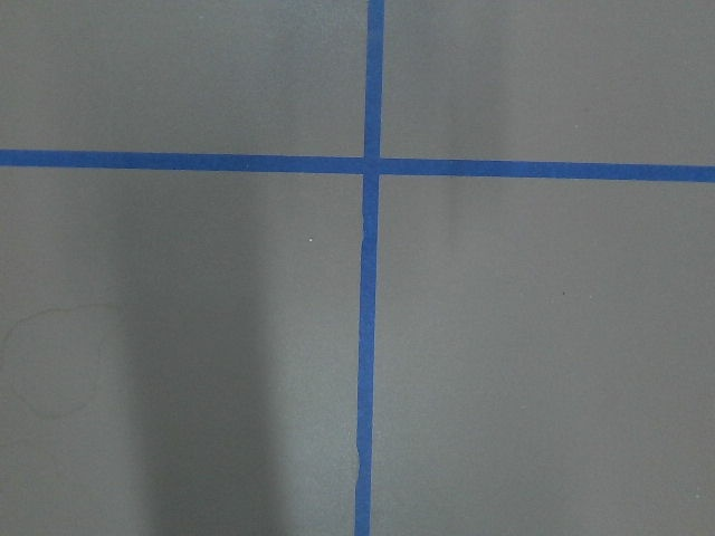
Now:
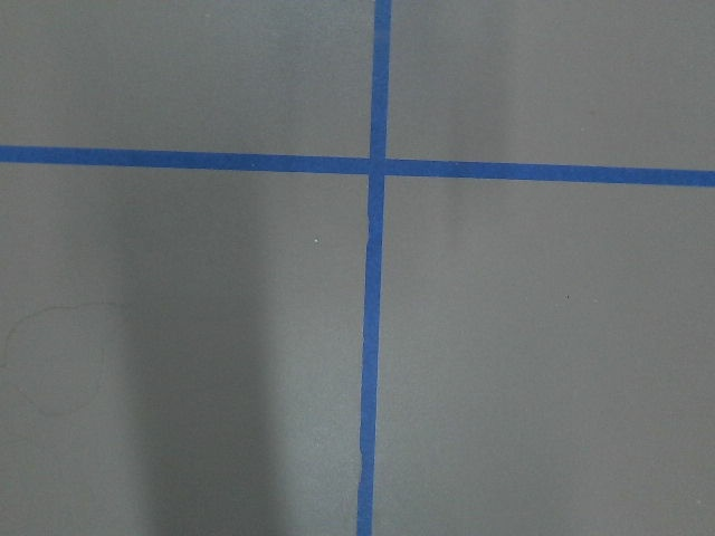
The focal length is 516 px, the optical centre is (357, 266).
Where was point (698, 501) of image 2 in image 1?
[697, 498]
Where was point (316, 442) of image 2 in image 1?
[313, 441]
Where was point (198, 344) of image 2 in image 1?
[195, 344]
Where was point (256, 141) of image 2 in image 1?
[250, 141]
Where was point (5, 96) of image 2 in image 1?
[0, 100]
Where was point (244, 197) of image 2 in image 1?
[238, 197]
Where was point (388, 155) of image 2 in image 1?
[382, 155]
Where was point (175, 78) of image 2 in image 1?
[169, 80]
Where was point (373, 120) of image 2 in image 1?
[367, 119]
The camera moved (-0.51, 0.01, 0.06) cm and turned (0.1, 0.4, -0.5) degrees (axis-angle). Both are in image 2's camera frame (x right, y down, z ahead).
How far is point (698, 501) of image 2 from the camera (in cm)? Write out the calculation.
Match in image 1: (697, 498)
Lens distortion: small
Without the rotation = (697, 498) rotated by (-0.1, -0.4, 0.5) degrees = (690, 501)
Parallax in x = 690 − 698 = -8 px, too small to triangulate
Depth by eye ≈ 35.2 cm
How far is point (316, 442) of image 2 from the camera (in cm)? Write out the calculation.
Match in image 1: (313, 441)
Lens distortion: small
Without the rotation = (313, 441) rotated by (-0.1, -0.4, 0.5) degrees = (308, 442)
Parallax in x = 308 − 316 = -8 px, too small to triangulate
Depth by eye ≈ 33.9 cm
